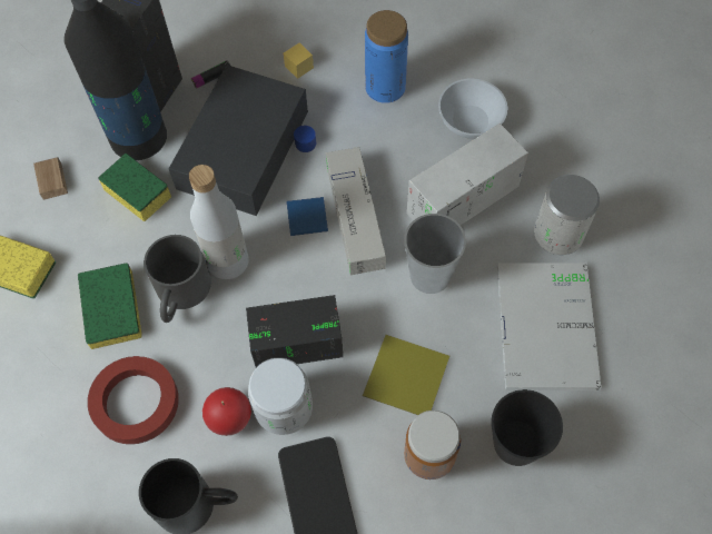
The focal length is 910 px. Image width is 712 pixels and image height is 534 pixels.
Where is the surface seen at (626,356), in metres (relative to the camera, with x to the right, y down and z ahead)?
(0.376, 0.124, 1.250)

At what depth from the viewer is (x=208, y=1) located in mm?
1542

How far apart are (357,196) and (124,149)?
36.0cm

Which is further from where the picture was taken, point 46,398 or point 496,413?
point 46,398

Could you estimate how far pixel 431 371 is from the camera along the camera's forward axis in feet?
4.07

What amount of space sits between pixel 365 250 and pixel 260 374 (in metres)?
0.25

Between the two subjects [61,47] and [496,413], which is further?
[61,47]

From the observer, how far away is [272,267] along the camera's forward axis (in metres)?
1.32

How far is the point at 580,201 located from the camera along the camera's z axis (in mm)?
1234

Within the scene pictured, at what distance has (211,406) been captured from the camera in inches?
46.11

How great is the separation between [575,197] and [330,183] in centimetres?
36.2

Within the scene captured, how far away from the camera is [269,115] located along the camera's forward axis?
4.479 ft

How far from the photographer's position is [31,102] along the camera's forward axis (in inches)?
57.19

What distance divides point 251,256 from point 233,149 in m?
0.16

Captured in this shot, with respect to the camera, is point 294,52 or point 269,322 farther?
point 294,52

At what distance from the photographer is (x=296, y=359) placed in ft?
4.06

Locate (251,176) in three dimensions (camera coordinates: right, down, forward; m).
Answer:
(-0.149, -0.130, 1.318)
